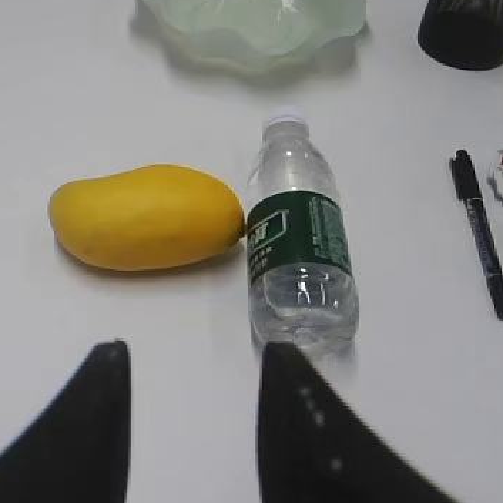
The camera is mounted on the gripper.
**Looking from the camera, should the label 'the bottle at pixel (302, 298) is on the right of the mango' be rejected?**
no

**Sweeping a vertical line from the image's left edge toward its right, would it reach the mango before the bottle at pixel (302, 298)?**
yes

